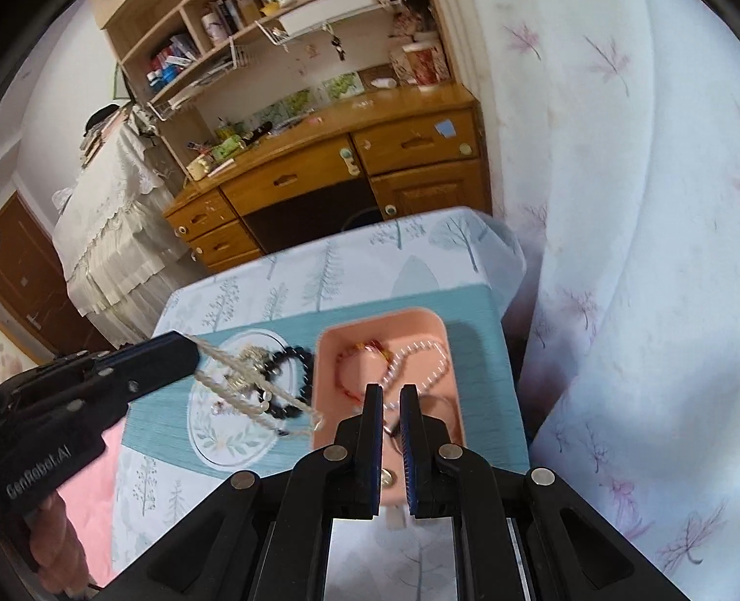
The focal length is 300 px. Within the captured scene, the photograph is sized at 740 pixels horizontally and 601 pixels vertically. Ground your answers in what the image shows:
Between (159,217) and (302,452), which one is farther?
(159,217)

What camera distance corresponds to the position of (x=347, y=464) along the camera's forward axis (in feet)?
0.238

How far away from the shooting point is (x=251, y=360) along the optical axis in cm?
38.9

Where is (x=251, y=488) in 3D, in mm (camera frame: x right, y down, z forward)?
(-32, 48, 62)

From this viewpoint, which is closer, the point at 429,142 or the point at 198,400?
the point at 198,400

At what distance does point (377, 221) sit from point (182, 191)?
89.8 cm

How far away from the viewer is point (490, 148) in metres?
0.625

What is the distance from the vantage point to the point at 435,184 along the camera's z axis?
0.853m

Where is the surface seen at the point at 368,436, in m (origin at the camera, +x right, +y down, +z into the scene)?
(-0.001, 0.042, 0.086)

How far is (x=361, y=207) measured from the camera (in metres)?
0.959

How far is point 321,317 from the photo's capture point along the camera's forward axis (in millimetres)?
400

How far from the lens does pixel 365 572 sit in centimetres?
18.7

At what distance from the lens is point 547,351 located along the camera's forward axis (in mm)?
519

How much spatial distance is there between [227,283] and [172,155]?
1.054 m

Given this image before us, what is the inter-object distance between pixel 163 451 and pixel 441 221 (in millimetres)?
581

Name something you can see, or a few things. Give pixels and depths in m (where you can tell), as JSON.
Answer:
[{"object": "white curtain", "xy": [643, 231]}, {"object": "wooden desk", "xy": [337, 168], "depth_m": 0.844}, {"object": "white pearl string", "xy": [419, 362]}, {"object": "chain", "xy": [239, 398]}, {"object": "white floral plate", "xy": [210, 435], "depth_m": 0.339}, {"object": "tray", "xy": [332, 343], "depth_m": 0.326}]

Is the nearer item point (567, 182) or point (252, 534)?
point (252, 534)

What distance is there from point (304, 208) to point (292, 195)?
0.065 metres
